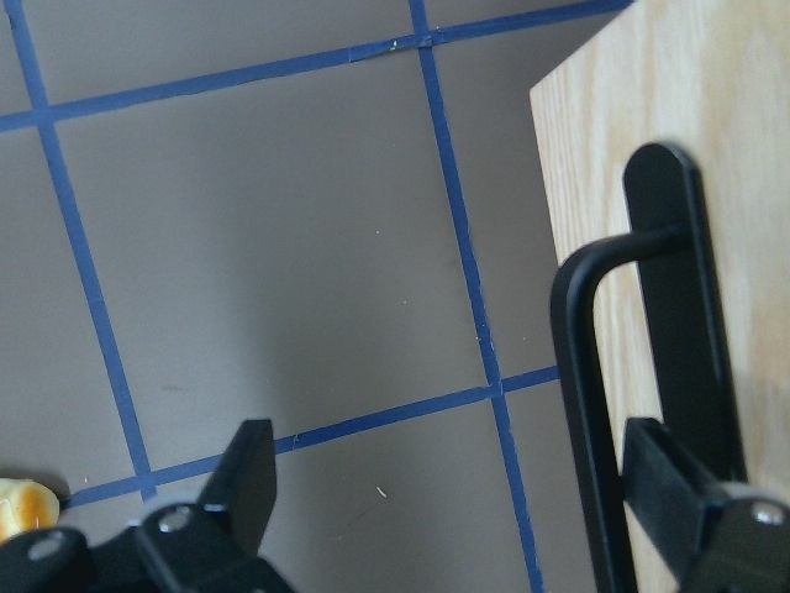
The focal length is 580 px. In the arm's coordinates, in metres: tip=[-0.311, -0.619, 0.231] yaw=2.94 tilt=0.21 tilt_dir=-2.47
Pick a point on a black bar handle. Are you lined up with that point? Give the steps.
Black bar handle: at (577, 408)
Spot straight below the gripper: (385, 339)
Gap right in the picture ~ 0.030 m
Gap up in the picture ~ 0.011 m (measured in the arm's xy plane; from this camera angle, the point appears below the landing spot)
Picture right, in the arm's axes = (cos(yaw), sin(yaw)) = (cos(2.94), sin(2.94)) = (-0.980, 0.200)
Picture up, in the arm's axes = (-sin(yaw), cos(yaw)) = (-0.200, -0.980)
Move = gap right * picture right + gap up * picture up = 0.030 * (-0.980, 0.200) + 0.011 * (-0.200, -0.980) = (-0.032, -0.005) m
New position = tip + move = (-0.311, -0.619) + (-0.032, -0.005) = (-0.343, -0.624) m
Length of the move = sqrt((-0.032)**2 + (-0.005)**2) = 0.032 m
Lined up (within 0.02 m)? 0.032 >= 0.02, so no
